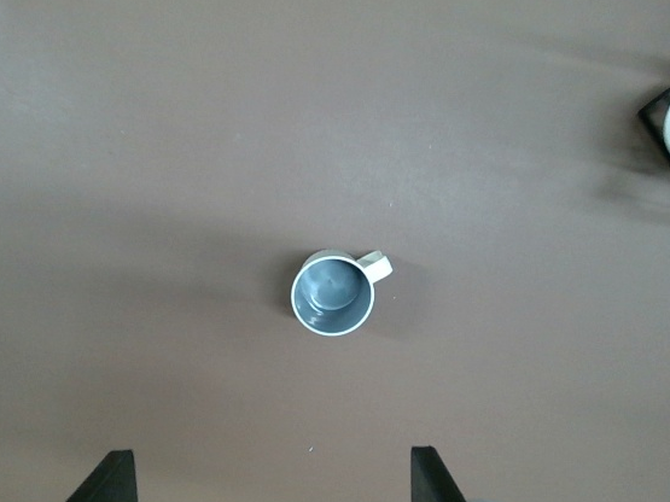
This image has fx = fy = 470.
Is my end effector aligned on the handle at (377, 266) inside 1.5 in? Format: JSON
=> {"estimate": false}
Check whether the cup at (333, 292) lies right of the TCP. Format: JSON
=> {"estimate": true}
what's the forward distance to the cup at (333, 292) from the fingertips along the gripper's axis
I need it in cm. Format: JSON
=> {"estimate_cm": 38.7}
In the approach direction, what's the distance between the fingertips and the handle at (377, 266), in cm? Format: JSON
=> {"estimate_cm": 31.5}
